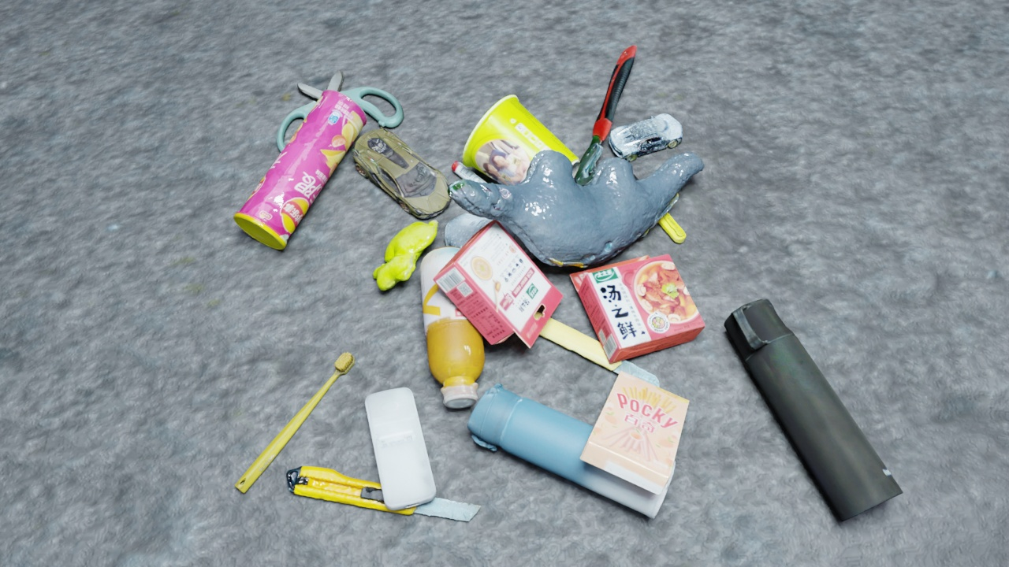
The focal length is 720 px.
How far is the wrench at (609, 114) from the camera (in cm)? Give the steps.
Edges: (632, 45), (580, 185)
Physical size across the line of sight ≈ 20.7 cm
Apparent size = √((632 - 580)² + (185 - 45)²) = 149 px
Depth = focal length · physical size / apparent size = 720 · 20.7 / 149 = 100.0 cm
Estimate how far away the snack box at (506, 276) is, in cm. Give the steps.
Edges: (460, 248), (538, 335)
Physical size across the line of sight ≈ 13.6 cm
Apparent size = √((538 - 460)² + (335 - 248)²) = 117 px
Depth = focal length · physical size / apparent size = 720 · 13.6 / 117 = 83.7 cm
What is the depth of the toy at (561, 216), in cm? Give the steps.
Edges: (449, 195), (676, 200)
Physical size across the line of sight ≈ 27.2 cm
Apparent size = √((676 - 449)² + (200 - 195)²) = 227 px
Depth = focal length · physical size / apparent size = 720 · 27.2 / 227 = 86.3 cm
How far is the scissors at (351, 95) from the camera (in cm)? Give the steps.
Edges: (276, 136), (403, 110)
Physical size across the line of sight ≈ 18.2 cm
Apparent size = √((403 - 276)² + (136 - 110)²) = 130 px
Depth = focal length · physical size / apparent size = 720 · 18.2 / 130 = 100.8 cm
